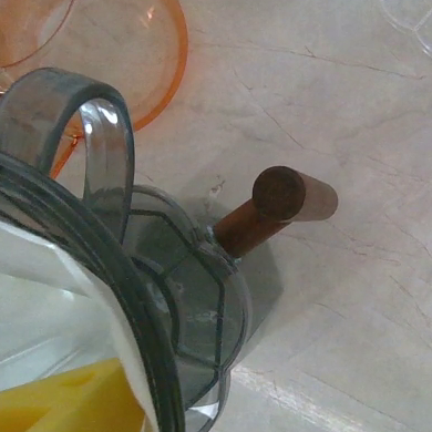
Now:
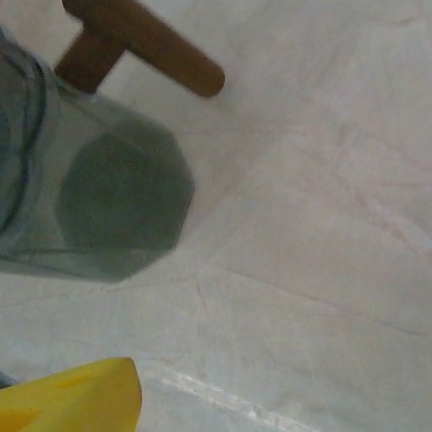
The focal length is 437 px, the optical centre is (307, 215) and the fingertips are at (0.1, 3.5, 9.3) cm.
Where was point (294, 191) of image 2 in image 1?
[378, 316]
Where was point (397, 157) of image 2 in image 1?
out of view
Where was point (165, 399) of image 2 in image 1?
out of view
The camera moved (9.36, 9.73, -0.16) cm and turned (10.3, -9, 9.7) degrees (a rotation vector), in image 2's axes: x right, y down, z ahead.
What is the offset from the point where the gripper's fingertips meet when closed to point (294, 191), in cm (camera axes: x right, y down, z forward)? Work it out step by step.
Match in image 1: (378, 316)
Lens distortion: small
With the camera's turn undone = (378, 316) rotated by (-10.3, 9, -9.7) degrees = (483, 388)
Shift in y = 388 - 191 = 197 px
Pixels from centre = 388 - 215 = 173 px
Depth = (focal length * move down - pixels from centre * move ahead) / shift = (437 * 9.73 - 173 * (-0.16)) / 197 = (4252.01 - (-27.68)) / 197 = 4279.69 / 197 = 21.7 cm
Right of the camera = (x - centre x) * depth / focal length = (294 - 307) * 21.7 / 437 = -0.6 cm
Down from the camera = (y - centre y) * depth / focal length = (191 - 215) * 21.7 / 437 = -1.2 cm
From the fingertips = (right, down, depth) - fingertips = (-0.6, -1.2, 21.7) - (0.1, 3.5, 9.3) = (-0.7, -4.7, 12.4) cm
Would closing now pinch that exact spot? no
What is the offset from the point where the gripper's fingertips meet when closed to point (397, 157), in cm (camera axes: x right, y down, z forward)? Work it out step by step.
Match in image 1: out of view, so can't triangulate
Estimated depth ≈ 20.6 cm
Right of the camera = (x - centre x) * depth / focal length = (397 - 307) * 20.6 / 437 = 4.2 cm
Down from the camera = (y - centre y) * depth / focal length = (157 - 215) * 20.6 / 437 = -2.7 cm
From the fingertips = (right, down, depth) - fingertips = (4.2, -2.7, 20.6) - (0.1, 3.5, 9.3) = (4.1, -6.2, 11.3) cm
Would closing now pinch that exact spot? no
